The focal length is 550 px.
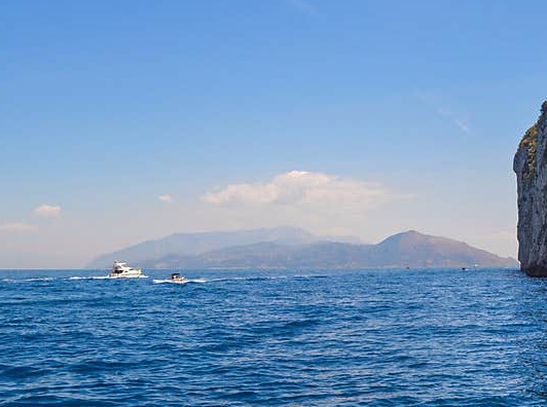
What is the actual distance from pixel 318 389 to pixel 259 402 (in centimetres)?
248

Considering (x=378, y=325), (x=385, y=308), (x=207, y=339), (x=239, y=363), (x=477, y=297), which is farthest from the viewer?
(x=477, y=297)

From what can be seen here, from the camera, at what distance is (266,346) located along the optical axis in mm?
27400

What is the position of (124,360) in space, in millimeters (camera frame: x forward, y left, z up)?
(24393, 6416, -6872)

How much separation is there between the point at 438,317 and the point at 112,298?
4044cm

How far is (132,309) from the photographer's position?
50.4 m

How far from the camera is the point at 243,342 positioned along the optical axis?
28993 mm

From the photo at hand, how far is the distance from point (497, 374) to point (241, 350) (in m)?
12.1

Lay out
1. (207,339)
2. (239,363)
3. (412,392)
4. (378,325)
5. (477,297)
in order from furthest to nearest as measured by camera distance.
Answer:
(477,297) > (378,325) > (207,339) > (239,363) > (412,392)

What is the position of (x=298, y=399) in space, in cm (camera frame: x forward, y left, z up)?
(1644, -78, -597)

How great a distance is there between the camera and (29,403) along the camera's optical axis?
1703 centimetres

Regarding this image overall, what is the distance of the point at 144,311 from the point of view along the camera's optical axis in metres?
48.3

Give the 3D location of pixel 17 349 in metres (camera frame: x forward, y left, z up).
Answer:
(27.95, 12.42, -7.23)

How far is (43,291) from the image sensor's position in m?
82.6

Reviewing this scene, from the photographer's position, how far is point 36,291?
82.8m

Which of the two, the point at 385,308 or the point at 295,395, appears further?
the point at 385,308

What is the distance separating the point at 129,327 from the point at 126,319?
5539mm

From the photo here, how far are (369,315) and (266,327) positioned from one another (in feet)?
36.0

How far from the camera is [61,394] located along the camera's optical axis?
18179 mm

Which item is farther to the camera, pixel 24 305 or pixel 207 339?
pixel 24 305

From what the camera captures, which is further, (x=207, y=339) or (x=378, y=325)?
(x=378, y=325)

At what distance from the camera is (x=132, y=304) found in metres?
56.5

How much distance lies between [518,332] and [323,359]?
1275 centimetres
